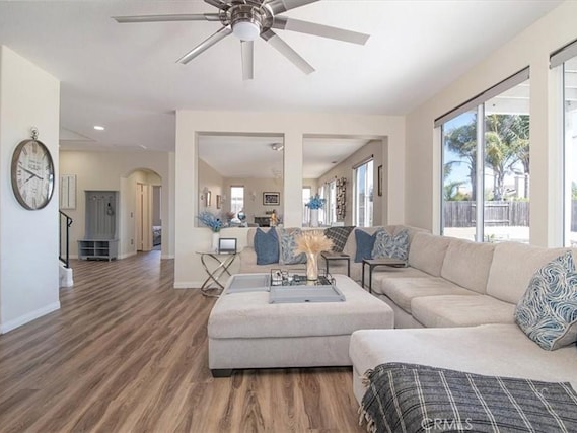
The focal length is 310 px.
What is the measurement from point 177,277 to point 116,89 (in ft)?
8.83

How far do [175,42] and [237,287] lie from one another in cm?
228

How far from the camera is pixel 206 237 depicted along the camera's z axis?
4.78m

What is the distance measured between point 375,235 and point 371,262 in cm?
99

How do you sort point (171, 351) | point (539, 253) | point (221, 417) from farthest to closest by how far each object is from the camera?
point (171, 351), point (539, 253), point (221, 417)

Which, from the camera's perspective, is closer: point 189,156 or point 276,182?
point 189,156

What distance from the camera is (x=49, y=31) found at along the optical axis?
267cm

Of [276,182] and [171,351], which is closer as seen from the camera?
[171,351]

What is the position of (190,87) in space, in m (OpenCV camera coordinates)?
(-1.22, -1.59, 3.84)

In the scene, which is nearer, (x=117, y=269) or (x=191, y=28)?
(x=191, y=28)

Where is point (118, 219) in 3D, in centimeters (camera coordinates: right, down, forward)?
(-421, 8, 766)

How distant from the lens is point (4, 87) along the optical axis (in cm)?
293

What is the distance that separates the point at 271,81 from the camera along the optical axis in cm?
366

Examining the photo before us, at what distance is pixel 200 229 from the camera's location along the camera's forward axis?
4768mm

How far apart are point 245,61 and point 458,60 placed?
7.13 feet

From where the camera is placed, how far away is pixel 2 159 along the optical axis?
2.91 metres

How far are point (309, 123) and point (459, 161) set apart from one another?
7.26 feet

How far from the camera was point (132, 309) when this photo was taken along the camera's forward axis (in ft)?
12.0

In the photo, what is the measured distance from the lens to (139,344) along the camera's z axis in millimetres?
2676

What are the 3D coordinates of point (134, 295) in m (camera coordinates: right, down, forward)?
(-2.13, 1.10, 4.30)

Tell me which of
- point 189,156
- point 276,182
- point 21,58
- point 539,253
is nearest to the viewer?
point 539,253

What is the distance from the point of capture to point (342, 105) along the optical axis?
4.47m

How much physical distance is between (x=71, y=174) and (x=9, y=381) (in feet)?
22.6
